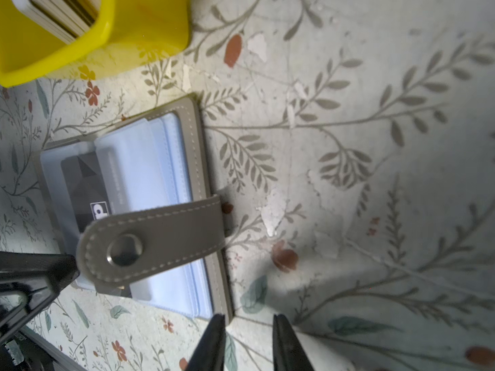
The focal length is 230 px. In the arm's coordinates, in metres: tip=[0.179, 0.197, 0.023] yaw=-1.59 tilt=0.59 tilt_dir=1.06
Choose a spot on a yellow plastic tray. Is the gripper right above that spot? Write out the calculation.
Yellow plastic tray: pixel (138, 32)
Spot straight below the gripper: (262, 307)
Error right in the picture ≈ -0.028 m
Error up in the picture ≈ 0.101 m
Picture right, in the arm's axes = (cos(yaw), sin(yaw)) = (cos(-1.59), sin(-1.59)) = (-0.019, -1.000)
Picture up, in the arm's axes = (-sin(yaw), cos(yaw)) = (1.000, -0.019)
Move = error right × picture right + error up × picture up = -0.028 × (-0.019, -1.000) + 0.101 × (1.000, -0.019) = (0.102, 0.026) m
New position = tip + move = (0.179, 0.197) + (0.102, 0.026) = (0.281, 0.223) m
Distance to move = √(0.102² + 0.026²) = 0.105 m
Lined up (within 0.02 m)? 0.105 ≥ 0.02, so no
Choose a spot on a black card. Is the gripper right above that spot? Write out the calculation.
Black card: pixel (82, 170)
Spot straight below the gripper: (262, 307)
Error right in the picture ≈ -0.114 m
Error up in the picture ≈ 0.056 m
Picture right, in the arm's axes = (cos(yaw), sin(yaw)) = (cos(-1.59), sin(-1.59)) = (-0.019, -1.000)
Picture up, in the arm's axes = (-sin(yaw), cos(yaw)) = (1.000, -0.019)
Move = error right × picture right + error up × picture up = -0.114 × (-0.019, -1.000) + 0.056 × (1.000, -0.019) = (0.058, 0.113) m
New position = tip + move = (0.179, 0.197) + (0.058, 0.113) = (0.237, 0.310) m
Distance to move = √(0.058² + 0.113²) = 0.127 m
Lined up (within 0.02 m)? 0.127 ≥ 0.02, so no
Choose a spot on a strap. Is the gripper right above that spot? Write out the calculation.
Strap: pixel (171, 235)
Spot straight below the gripper: (262, 307)
Error right in the picture ≈ -0.016 m
Error up in the picture ≈ 0.042 m
Picture right, in the arm's axes = (cos(yaw), sin(yaw)) = (cos(-1.59), sin(-1.59)) = (-0.019, -1.000)
Picture up, in the arm's axes = (-sin(yaw), cos(yaw)) = (1.000, -0.019)
Move = error right × picture right + error up × picture up = -0.016 × (-0.019, -1.000) + 0.042 × (1.000, -0.019) = (0.042, 0.015) m
New position = tip + move = (0.179, 0.197) + (0.042, 0.015) = (0.221, 0.212) m
Distance to move = √(0.042² + 0.015²) = 0.045 m
Lined up (within 0.02 m)? 0.045 ≥ 0.02, so no
